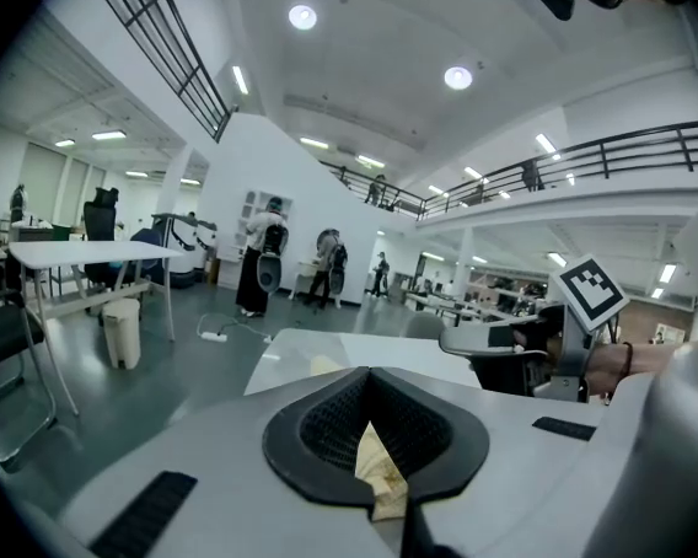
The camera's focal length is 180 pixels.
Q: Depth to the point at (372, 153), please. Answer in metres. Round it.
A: Looking through the camera, the point at (372, 153) is about 7.26 m away.
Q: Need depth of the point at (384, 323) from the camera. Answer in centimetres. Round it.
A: The camera is separated from the point at (384, 323) by 339 cm.
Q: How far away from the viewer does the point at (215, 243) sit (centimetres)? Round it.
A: The point at (215, 243) is at a depth of 327 cm.
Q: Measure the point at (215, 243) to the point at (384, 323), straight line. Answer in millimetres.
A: A string stretched from the point at (215, 243) to the point at (384, 323) would measure 3634 mm.
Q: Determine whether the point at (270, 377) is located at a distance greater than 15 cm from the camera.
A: yes
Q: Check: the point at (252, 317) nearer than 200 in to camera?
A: yes
